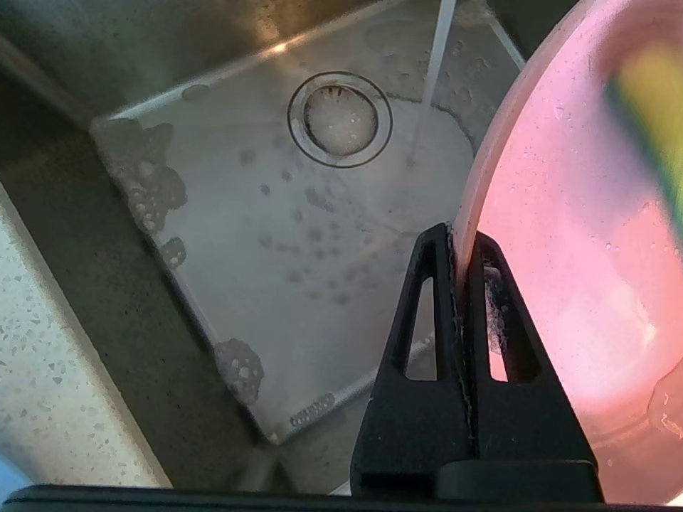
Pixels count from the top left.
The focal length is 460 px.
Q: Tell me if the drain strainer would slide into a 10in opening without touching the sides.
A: yes
